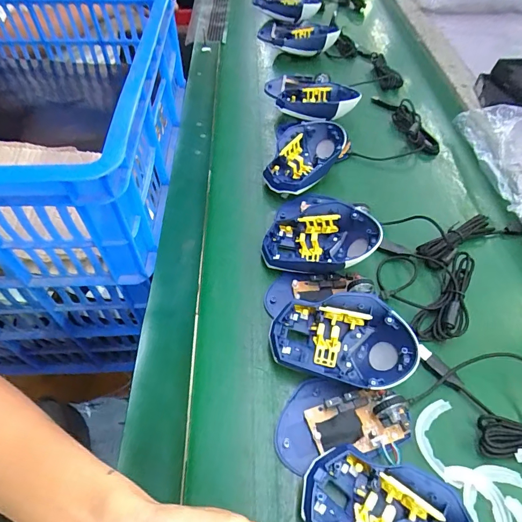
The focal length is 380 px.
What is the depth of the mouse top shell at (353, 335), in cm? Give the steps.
Edge pixels: (272, 320), (419, 362)
Real span ≈ 13.4 cm
Span in pixels = √((419 - 272)² + (362 - 320)²) = 153 px
Distance = focal length · real span / span in pixels = 380 · 13.4 / 153 = 33.3 cm
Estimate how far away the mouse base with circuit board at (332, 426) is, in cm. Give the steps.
Edge pixels: (275, 428), (410, 428)
Real span ≈ 10.8 cm
Span in pixels = 410 - 275 = 135 px
Distance = focal length · real span / span in pixels = 380 · 10.8 / 135 = 30.4 cm
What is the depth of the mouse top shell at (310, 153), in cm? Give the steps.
Edge pixels: (265, 183), (345, 131)
Real span ≈ 12.3 cm
Span in pixels = √((345 - 265)² + (183 - 131)²) = 95 px
Distance = focal length · real span / span in pixels = 380 · 12.3 / 95 = 49.2 cm
